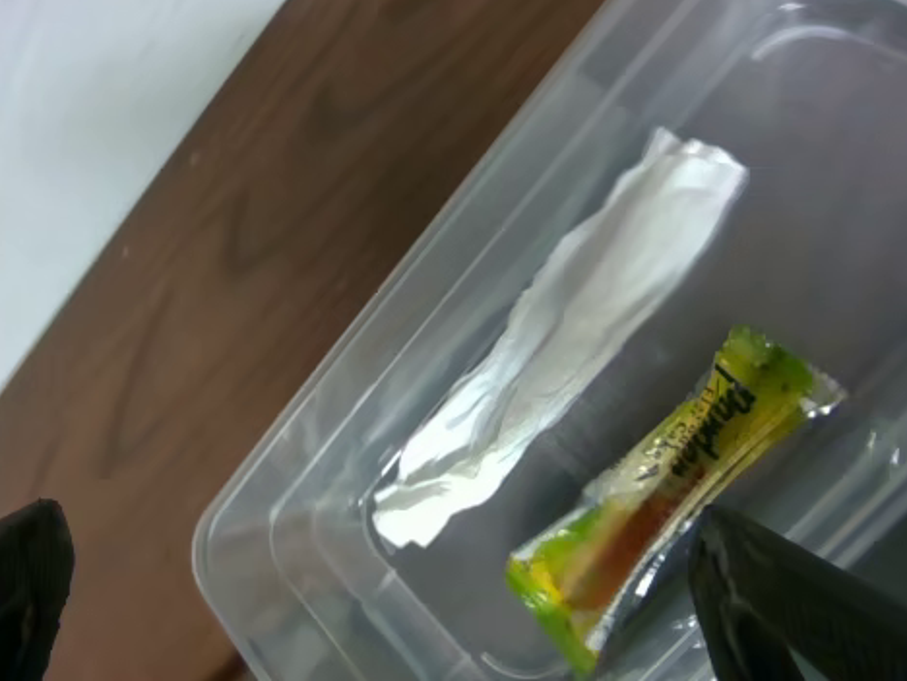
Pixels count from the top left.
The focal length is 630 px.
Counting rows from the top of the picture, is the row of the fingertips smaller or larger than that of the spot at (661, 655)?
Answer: The row number is smaller for the fingertips.
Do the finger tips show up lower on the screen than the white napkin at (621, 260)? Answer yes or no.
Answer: Yes.
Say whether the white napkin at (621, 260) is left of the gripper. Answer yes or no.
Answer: no
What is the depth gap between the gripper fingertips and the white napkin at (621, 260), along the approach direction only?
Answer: I'd say 0.164 m.
